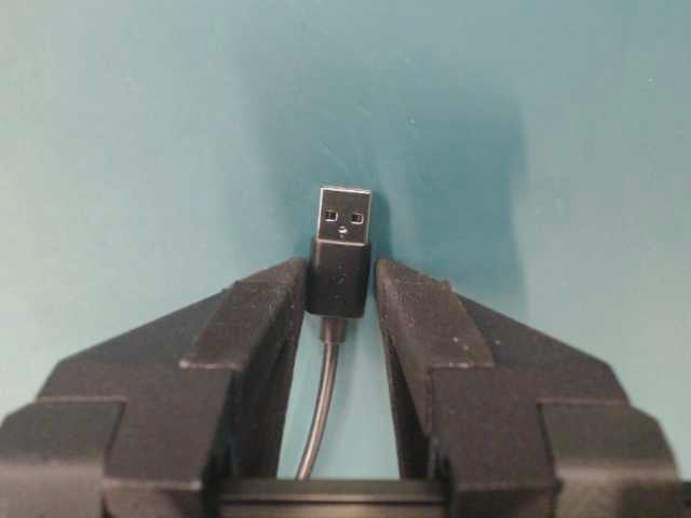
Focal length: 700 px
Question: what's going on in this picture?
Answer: a dark two-fingered gripper is positioned around a black usb plug with a thin cable, over a blue-green surface.

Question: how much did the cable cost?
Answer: can't tell from the photo

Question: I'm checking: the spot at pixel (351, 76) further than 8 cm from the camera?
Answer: Yes

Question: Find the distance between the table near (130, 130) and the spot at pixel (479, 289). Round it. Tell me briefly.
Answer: About 9 cm, straight-line.

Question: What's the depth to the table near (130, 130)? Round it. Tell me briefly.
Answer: Roughly 17 cm from the viewpoint.

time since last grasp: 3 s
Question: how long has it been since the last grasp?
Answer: it's been 3 seconds.

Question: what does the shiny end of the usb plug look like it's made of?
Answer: it looks like metal.

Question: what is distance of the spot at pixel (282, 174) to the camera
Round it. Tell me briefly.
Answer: Estimated at 17 cm.

